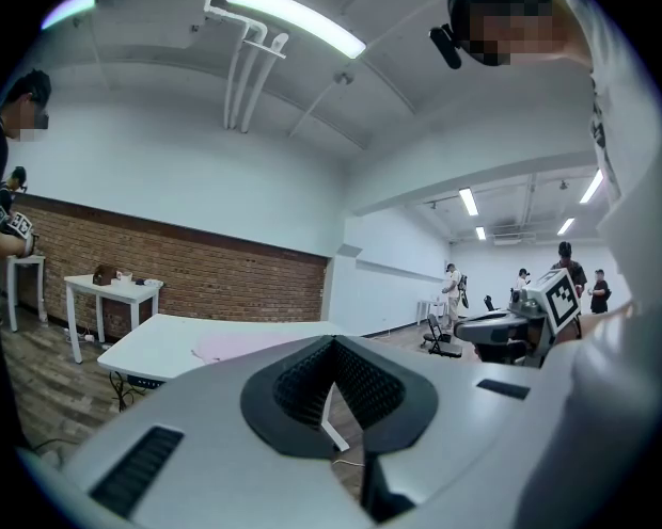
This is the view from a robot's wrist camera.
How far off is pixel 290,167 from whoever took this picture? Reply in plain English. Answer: It's about 6.5 feet away.
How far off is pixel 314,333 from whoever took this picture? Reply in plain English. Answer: It's about 3.2 feet away.
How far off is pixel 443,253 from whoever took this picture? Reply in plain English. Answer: It's about 17.8 feet away.
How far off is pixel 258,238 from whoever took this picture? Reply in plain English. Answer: It's about 5.8 feet away.
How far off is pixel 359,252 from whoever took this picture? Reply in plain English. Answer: It's about 8.2 feet away.
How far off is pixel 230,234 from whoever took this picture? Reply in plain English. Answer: It's about 5.2 feet away.
